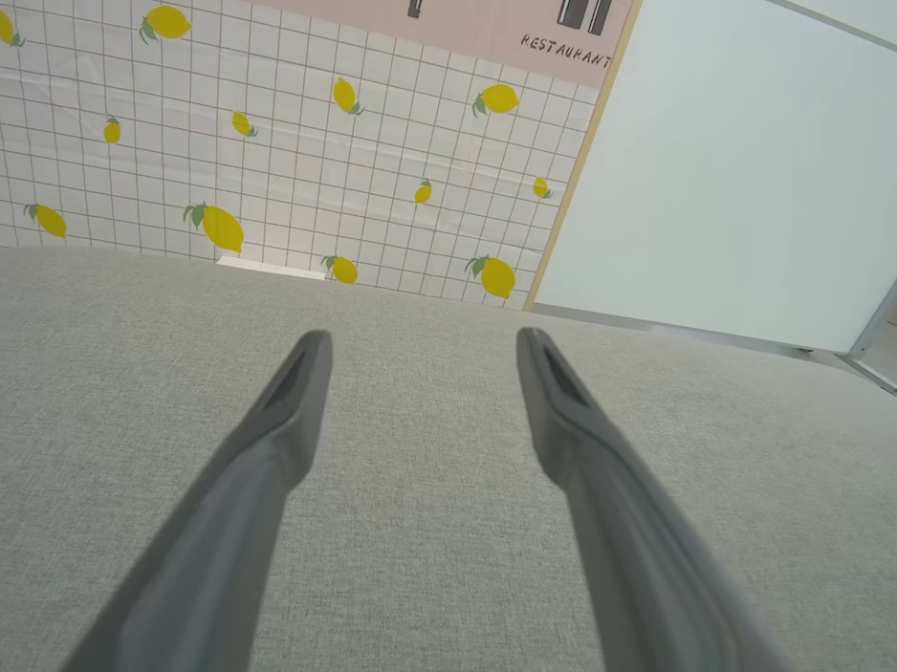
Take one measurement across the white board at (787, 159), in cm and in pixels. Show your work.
Real size ≈ 75.0 cm
Edge pixels: (724, 331), (836, 28)
Size in the image = √((836 − 724)² + (331 − 28)²) = 323 px
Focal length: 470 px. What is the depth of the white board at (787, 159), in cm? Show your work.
Distance = focal length × real size / size in the image = 470 × 75.0 / 323 = 109.1 cm
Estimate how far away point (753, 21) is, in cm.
93.1
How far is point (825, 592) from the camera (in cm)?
25.6
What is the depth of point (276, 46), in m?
0.792
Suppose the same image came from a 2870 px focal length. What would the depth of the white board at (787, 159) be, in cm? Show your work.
Distance = focal length × real size / size in the image = 2870 × 75.0 / 323 = 666.4 cm
